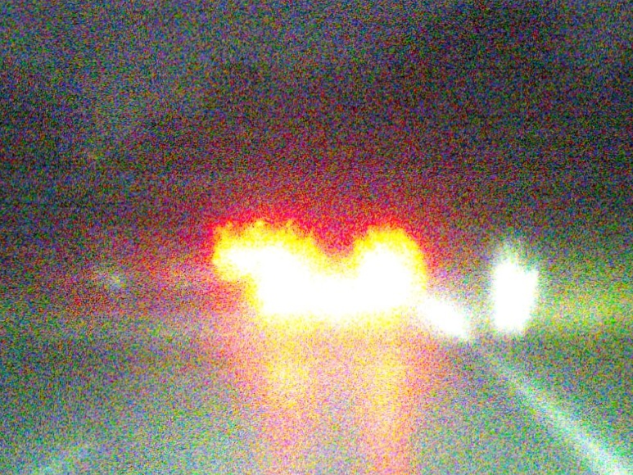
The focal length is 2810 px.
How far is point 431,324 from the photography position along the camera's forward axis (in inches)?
1442

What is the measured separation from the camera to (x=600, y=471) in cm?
1821

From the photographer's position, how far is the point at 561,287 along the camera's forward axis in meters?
48.9

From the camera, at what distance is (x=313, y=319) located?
3645cm

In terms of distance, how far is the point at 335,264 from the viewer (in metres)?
36.5

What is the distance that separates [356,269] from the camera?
36464 mm
